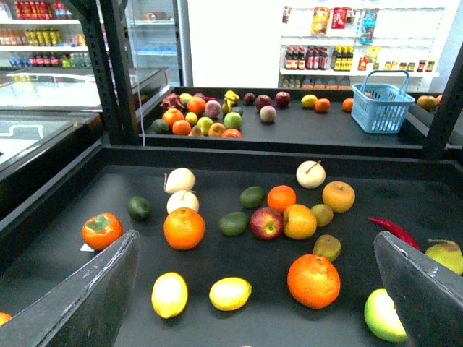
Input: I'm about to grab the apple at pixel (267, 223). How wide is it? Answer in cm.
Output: roughly 8.0 centimeters
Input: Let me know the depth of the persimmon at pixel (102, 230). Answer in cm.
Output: roughly 67.2 centimeters
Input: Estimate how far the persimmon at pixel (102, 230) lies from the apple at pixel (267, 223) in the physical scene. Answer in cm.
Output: roughly 39.1 centimeters
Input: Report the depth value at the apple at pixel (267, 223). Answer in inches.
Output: roughly 27.6 inches
